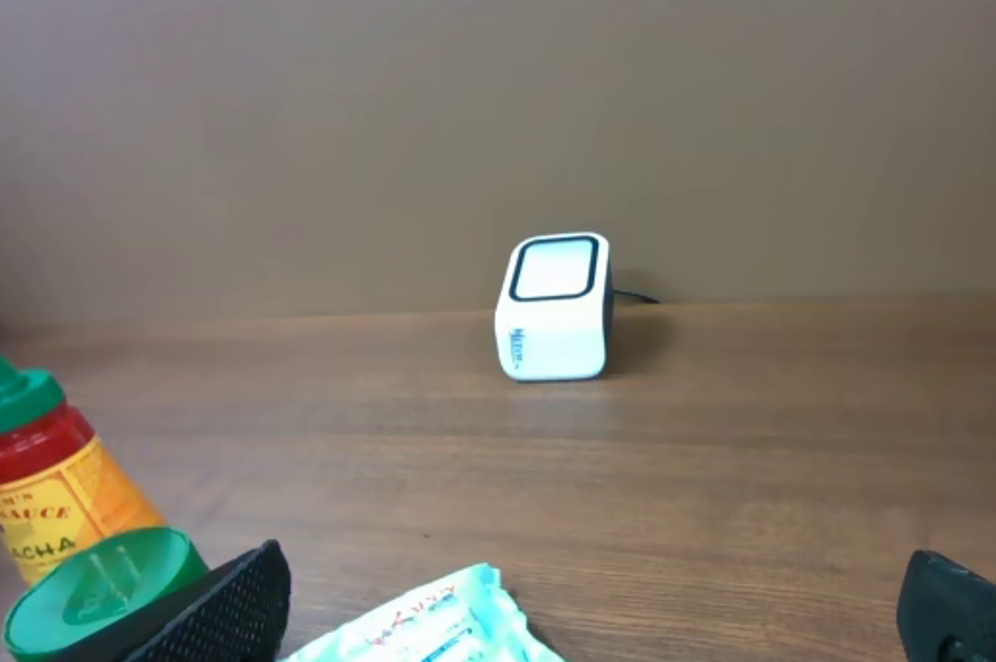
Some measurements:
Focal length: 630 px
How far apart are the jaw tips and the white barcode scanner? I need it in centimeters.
41.5 centimetres
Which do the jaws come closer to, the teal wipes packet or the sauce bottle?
The teal wipes packet
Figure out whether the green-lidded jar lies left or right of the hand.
Left
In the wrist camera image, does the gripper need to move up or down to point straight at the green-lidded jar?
Down
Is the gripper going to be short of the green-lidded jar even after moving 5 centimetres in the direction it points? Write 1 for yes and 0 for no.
1
